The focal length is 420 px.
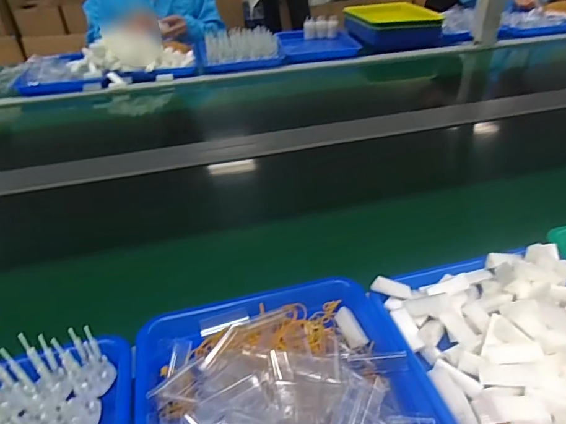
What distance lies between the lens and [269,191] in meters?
2.492

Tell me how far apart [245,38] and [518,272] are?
46.99 inches

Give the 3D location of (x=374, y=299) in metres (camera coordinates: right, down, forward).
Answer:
(0.102, 0.098, 0.468)

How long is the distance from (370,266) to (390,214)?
0.588 feet

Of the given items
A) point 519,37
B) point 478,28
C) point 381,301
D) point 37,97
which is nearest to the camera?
point 381,301

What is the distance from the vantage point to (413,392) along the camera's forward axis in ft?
1.236

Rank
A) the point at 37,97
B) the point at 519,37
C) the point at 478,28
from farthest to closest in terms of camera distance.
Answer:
the point at 519,37 → the point at 478,28 → the point at 37,97

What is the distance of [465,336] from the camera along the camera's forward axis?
0.413 metres

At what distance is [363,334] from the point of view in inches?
17.41

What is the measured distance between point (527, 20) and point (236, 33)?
1.083 metres

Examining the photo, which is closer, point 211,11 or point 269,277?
point 269,277

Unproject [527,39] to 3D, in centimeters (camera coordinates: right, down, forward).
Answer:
(91.8, -64.8, 157.5)

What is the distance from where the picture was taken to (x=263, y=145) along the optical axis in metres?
2.189

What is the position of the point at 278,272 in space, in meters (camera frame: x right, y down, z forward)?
(-0.014, 0.208, 1.449)

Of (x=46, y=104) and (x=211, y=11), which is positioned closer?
(x=46, y=104)

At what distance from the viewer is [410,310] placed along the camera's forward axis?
1.454 ft

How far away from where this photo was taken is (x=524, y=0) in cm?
165.9

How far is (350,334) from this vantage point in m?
0.445

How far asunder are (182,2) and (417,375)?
1550 millimetres

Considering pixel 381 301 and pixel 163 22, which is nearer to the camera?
pixel 381 301

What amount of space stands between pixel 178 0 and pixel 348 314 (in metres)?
1.455

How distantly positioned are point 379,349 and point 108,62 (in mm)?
1147

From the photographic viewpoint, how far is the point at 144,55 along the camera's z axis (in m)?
1.268
